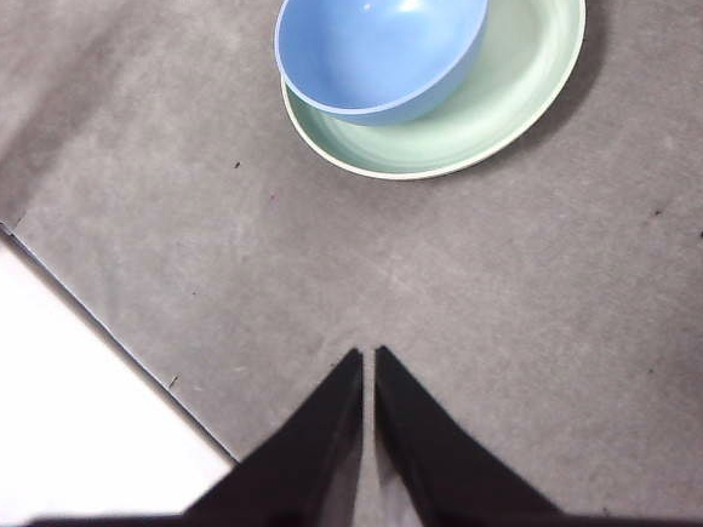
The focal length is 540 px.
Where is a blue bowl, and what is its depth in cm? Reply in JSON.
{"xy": [382, 24], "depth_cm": 38.2}
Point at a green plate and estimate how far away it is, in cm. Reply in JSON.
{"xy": [532, 41], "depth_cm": 34.5}
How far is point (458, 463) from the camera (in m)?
0.076
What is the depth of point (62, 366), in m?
0.402
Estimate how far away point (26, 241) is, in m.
0.455
